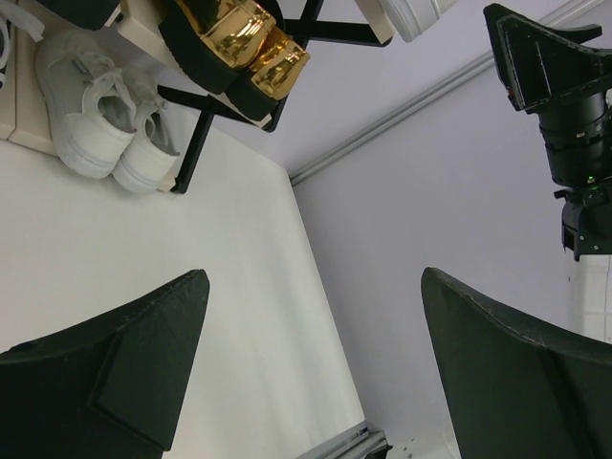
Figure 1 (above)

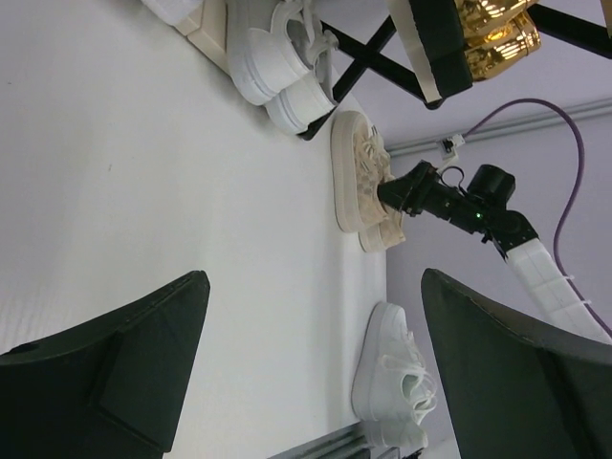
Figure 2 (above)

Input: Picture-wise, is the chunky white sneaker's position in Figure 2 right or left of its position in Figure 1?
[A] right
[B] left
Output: [A] right
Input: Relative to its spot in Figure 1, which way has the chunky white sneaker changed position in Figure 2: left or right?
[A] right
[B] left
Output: [A] right
